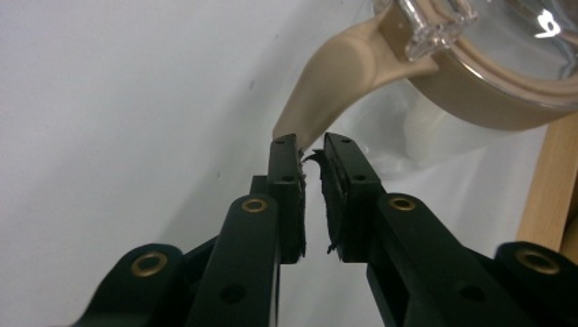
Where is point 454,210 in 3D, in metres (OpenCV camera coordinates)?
(0.095, 0.027, 0.169)

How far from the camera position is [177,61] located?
0.527ft

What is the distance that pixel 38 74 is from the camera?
0.14m

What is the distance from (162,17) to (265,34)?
58 millimetres

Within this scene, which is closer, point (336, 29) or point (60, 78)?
point (60, 78)

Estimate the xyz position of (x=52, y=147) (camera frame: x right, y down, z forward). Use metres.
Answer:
(-0.110, -0.007, 0.137)

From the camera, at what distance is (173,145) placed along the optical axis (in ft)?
0.49

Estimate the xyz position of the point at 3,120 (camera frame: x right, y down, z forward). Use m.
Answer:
(-0.132, -0.020, 0.136)

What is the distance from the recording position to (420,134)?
17.6 cm

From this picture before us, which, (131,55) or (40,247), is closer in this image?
(40,247)

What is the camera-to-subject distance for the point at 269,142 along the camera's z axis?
15.9 centimetres

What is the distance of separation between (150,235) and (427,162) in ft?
0.51

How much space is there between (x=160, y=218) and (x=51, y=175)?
5.3 cm

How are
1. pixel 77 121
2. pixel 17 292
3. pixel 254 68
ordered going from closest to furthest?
pixel 17 292
pixel 77 121
pixel 254 68

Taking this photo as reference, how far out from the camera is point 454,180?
174 millimetres

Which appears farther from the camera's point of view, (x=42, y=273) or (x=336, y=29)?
(x=336, y=29)

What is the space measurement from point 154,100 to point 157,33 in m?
0.04

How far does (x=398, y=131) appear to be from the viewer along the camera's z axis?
17.6 centimetres

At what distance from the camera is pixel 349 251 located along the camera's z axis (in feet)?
0.27

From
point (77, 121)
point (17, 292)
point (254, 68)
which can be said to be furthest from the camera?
point (254, 68)

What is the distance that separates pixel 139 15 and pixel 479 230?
0.744 feet

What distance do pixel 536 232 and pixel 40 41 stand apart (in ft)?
0.99

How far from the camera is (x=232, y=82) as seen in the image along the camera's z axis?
16.4cm
